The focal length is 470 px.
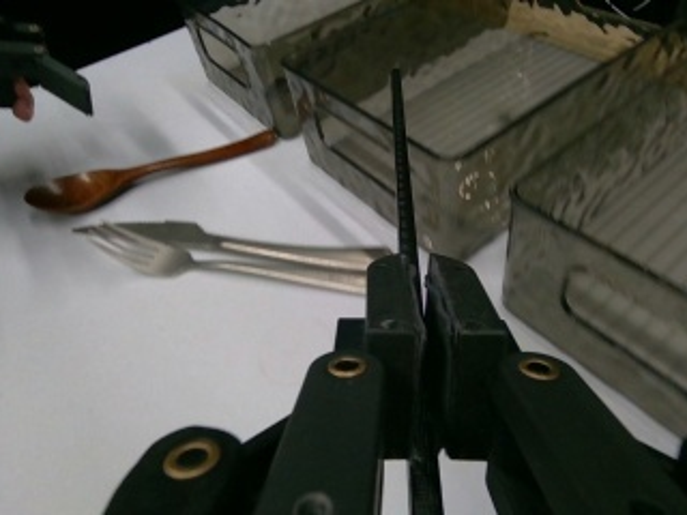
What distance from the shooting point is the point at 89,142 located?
0.420 metres

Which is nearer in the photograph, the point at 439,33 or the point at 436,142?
the point at 436,142

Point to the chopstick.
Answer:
(402, 162)

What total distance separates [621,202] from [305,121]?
0.200m

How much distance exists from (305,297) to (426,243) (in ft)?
0.241

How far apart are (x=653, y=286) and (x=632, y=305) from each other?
0.112 ft

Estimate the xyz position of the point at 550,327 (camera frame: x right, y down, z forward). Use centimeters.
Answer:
(9.5, 3.2, 20.9)

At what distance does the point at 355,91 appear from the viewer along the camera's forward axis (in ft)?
1.130

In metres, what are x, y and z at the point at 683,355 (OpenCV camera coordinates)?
(0.131, 0.038, 0.171)

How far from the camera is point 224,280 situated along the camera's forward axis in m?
0.284

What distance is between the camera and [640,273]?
0.495 feet

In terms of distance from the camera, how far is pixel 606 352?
0.608ft

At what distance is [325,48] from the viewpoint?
0.317 metres

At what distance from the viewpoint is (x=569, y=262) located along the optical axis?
176 mm

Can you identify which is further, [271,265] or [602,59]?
[602,59]

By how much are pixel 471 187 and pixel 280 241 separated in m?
0.128

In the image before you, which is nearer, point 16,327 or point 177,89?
point 16,327

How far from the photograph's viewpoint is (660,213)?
0.255 meters
